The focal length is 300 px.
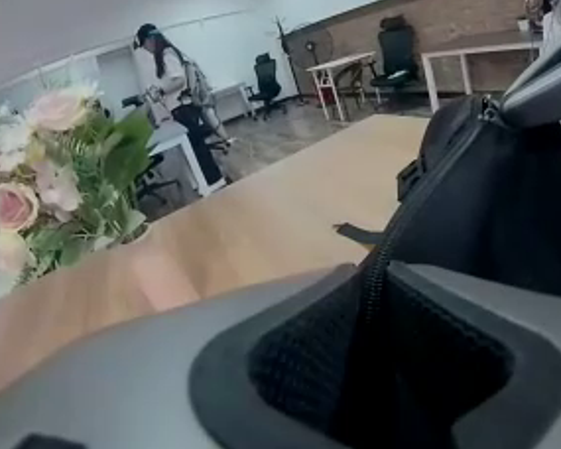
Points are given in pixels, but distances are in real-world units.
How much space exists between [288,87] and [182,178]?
9.237 feet

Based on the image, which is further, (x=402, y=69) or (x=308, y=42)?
(x=308, y=42)

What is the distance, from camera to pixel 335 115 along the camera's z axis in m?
3.721

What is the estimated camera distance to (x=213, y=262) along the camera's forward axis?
508 millimetres

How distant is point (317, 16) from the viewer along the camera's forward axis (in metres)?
3.695

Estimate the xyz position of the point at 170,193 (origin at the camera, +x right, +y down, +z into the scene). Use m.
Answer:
(-1.163, -0.280, 3.230)

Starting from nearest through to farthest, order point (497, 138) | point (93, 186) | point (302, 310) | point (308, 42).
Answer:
point (302, 310)
point (497, 138)
point (93, 186)
point (308, 42)

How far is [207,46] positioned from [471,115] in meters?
5.688

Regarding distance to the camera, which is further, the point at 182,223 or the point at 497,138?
the point at 182,223

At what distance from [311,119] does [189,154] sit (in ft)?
8.274

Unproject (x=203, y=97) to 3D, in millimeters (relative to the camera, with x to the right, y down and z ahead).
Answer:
(-727, -1079, 2536)

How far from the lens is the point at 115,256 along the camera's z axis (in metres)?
0.645

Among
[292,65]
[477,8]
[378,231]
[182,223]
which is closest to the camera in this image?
[378,231]

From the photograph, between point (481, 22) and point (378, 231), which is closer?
point (378, 231)

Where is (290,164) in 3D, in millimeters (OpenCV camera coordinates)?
(22, -148, 747)

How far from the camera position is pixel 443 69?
8.568 ft

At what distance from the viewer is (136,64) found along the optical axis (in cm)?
477.3

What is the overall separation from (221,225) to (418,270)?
1.737 ft

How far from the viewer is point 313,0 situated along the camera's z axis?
3546 millimetres

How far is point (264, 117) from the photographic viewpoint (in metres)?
5.065

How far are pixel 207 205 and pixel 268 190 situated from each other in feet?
0.489

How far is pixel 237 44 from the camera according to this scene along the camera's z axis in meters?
4.819

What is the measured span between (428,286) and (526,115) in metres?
0.146
